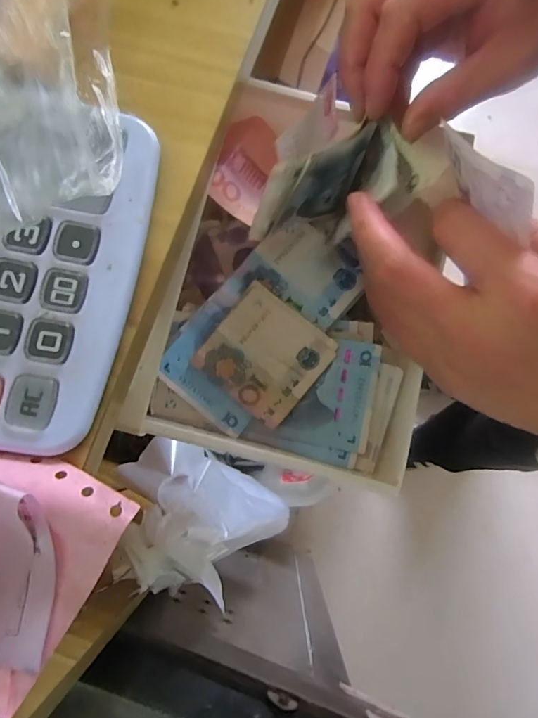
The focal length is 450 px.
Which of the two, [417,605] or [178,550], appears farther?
[417,605]

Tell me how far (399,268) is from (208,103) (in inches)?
4.46

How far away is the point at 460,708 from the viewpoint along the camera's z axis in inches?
48.36

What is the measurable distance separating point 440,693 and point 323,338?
55.80 inches

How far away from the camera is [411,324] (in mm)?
226

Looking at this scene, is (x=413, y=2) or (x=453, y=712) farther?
(x=453, y=712)

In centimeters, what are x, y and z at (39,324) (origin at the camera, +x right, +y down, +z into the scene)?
(-8.6, -1.3, 16.7)

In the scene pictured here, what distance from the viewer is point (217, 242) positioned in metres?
0.300

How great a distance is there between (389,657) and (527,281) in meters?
1.474

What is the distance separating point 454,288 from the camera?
200 millimetres

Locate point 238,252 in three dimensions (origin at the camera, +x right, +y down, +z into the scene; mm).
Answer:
(-21, -71, 299)

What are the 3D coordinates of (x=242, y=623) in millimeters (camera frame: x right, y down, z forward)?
(-31, 304, 523)

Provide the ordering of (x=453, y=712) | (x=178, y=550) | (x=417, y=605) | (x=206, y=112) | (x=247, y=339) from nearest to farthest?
(x=206, y=112), (x=247, y=339), (x=178, y=550), (x=453, y=712), (x=417, y=605)

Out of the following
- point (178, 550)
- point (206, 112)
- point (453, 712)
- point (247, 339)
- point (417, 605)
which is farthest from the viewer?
point (417, 605)

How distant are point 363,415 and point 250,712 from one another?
0.888 feet

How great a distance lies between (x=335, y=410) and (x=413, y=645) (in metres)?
1.395

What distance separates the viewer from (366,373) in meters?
0.287

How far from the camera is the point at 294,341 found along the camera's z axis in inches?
11.40

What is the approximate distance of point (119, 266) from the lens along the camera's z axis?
0.175 meters

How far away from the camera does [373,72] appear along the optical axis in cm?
22.5

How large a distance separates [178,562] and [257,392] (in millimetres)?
134

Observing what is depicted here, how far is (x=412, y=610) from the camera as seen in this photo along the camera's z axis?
55.91 inches
